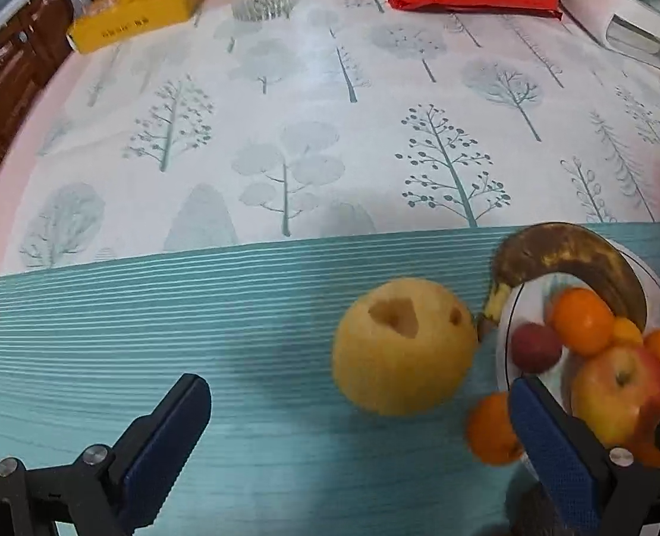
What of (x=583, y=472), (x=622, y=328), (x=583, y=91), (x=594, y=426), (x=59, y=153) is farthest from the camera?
(x=583, y=91)

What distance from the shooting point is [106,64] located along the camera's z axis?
34.6cm

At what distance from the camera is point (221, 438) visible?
0.607 ft

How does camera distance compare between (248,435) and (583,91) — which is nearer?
(248,435)

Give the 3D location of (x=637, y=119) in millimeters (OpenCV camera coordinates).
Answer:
(382, -193, 309)

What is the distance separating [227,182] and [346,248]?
102 millimetres

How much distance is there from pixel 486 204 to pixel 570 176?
0.102 meters

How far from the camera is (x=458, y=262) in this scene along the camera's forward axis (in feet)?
0.749

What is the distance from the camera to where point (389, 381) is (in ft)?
0.490

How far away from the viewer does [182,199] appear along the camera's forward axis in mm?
251

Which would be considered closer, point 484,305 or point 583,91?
point 484,305

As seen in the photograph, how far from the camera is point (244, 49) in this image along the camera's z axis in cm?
33.3

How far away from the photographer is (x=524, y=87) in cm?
31.2

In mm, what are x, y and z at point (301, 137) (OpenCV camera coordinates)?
(-23, -102, 274)

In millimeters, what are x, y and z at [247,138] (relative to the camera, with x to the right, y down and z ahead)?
(-67, -103, 274)

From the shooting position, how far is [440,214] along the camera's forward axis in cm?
24.4

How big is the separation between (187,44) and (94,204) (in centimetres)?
22.9

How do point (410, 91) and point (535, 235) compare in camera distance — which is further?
point (410, 91)

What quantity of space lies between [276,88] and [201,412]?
285 millimetres

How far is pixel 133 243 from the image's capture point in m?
0.237

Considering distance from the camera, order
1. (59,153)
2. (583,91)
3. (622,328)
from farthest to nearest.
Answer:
1. (583,91)
2. (59,153)
3. (622,328)

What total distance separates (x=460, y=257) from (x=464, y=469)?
134mm

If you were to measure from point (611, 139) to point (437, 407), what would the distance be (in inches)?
13.30
